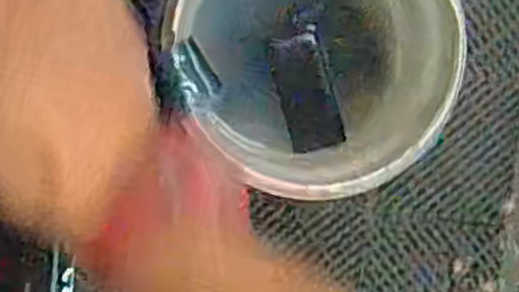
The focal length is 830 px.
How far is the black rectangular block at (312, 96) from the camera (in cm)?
102.9
